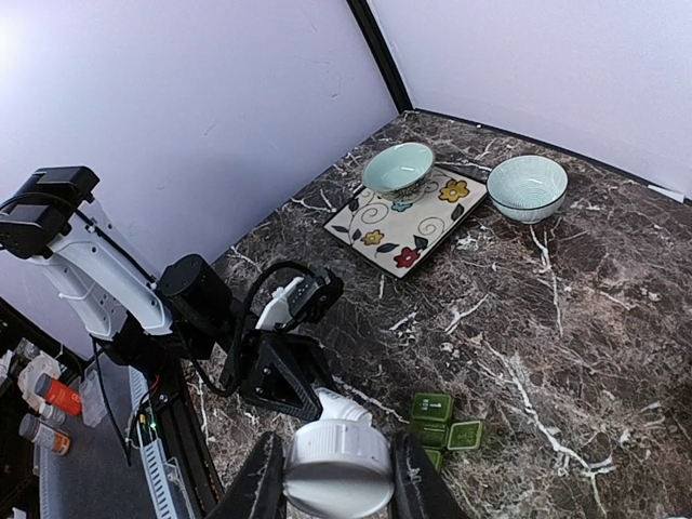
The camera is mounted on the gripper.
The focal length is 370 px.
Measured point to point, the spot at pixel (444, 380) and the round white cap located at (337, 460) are 34 cm apart.
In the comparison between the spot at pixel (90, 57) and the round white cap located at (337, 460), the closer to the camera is the round white cap located at (337, 460).
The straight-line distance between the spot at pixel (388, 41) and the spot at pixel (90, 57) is 62 cm.
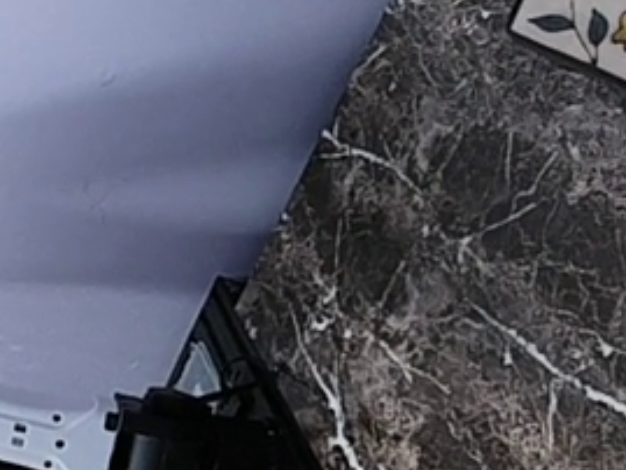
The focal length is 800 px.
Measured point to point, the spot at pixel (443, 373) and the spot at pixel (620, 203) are 16 cm apart.
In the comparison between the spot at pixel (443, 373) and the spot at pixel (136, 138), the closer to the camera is the spot at pixel (443, 373).
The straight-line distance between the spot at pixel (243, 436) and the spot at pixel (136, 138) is 27 cm.
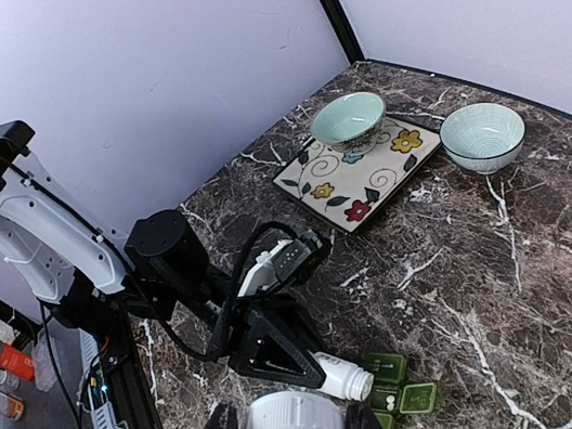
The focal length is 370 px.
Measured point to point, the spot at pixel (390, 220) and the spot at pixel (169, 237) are 28 cm apart.
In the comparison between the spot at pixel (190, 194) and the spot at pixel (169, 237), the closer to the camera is the spot at pixel (169, 237).
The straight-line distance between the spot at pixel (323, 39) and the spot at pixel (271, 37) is 14 cm.
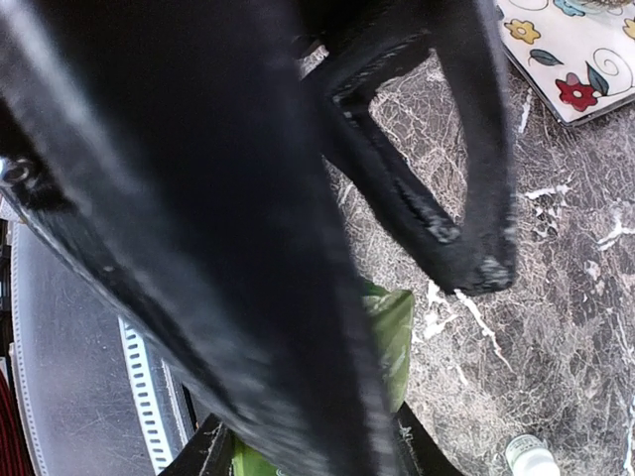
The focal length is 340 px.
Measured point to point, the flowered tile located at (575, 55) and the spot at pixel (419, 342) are 29 cm apart.
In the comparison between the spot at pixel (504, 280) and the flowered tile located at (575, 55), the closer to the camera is the spot at pixel (504, 280).
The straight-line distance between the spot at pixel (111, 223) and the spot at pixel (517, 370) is 26 cm.
